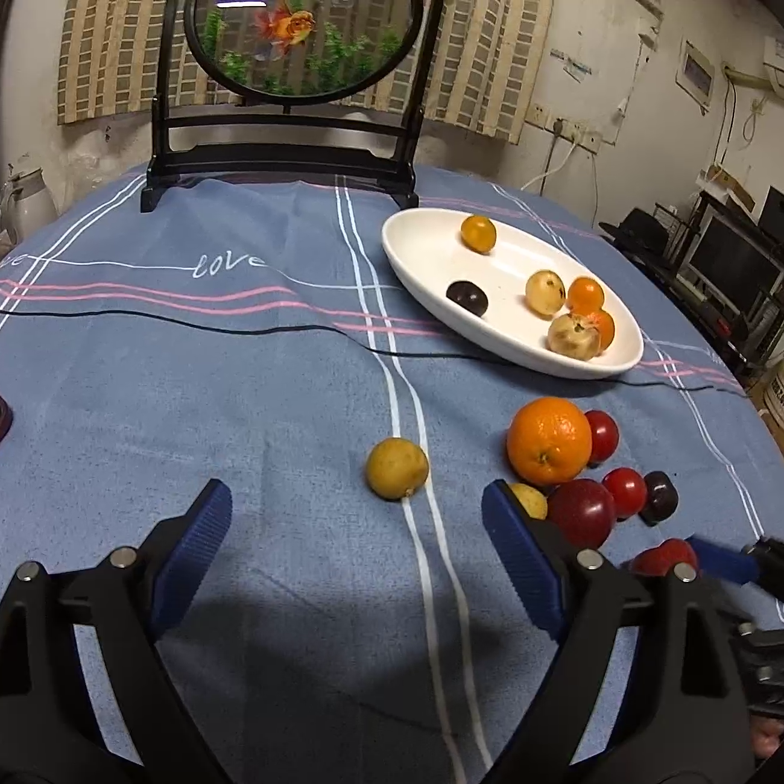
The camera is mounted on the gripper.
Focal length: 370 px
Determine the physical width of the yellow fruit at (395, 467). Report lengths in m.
0.027 metres

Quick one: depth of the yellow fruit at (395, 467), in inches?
5.9 inches

